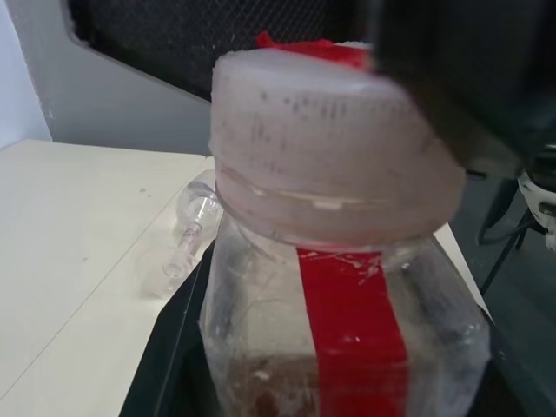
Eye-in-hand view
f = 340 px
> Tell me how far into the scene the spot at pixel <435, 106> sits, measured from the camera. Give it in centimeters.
In camera coordinates, the spot at pixel <435, 106> has a depth of 6.9 cm.
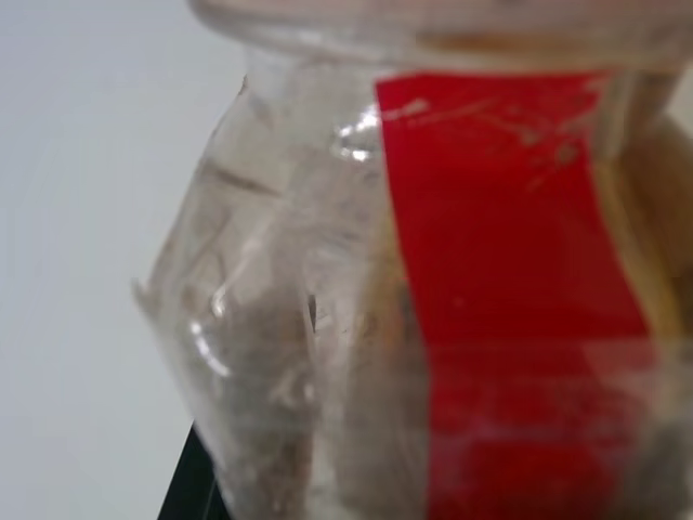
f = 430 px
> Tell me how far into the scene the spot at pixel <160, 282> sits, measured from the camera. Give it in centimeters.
In camera coordinates, the spot at pixel <160, 282> has a depth of 25.0 cm.
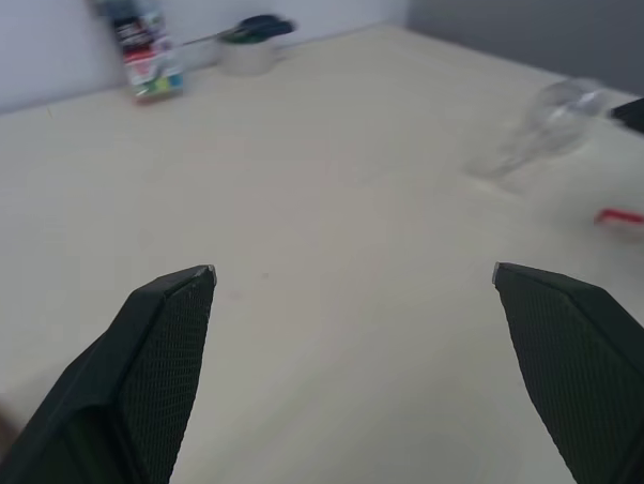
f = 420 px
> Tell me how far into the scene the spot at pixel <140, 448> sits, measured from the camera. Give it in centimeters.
In camera coordinates, the spot at pixel <140, 448> has a depth of 6.3 cm.
